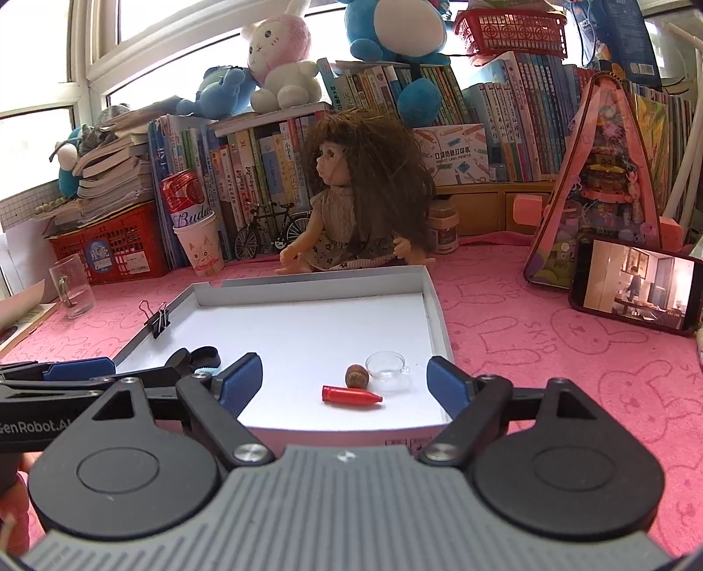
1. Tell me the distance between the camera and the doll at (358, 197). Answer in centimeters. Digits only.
41.1
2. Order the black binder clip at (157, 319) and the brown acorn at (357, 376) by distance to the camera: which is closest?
brown acorn
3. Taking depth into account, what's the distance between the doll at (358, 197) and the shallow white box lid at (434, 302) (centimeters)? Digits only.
18.6
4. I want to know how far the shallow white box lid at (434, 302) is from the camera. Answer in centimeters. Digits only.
29.0
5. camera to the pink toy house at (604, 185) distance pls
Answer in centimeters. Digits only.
25.8
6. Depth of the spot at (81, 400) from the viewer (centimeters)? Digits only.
8.9
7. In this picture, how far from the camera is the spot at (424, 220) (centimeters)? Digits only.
43.6
